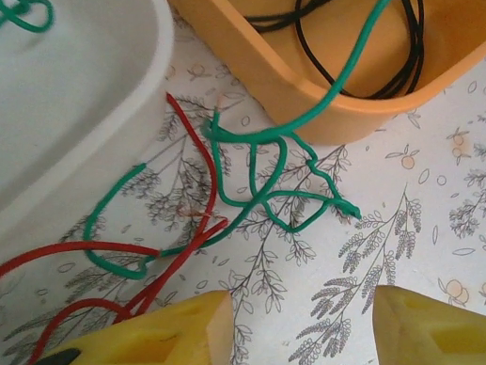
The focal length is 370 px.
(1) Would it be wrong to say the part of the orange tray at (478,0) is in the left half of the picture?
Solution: yes
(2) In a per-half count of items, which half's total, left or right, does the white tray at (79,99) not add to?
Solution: right
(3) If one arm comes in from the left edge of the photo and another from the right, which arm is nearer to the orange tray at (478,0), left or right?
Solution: right
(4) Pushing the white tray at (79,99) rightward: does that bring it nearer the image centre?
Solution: yes
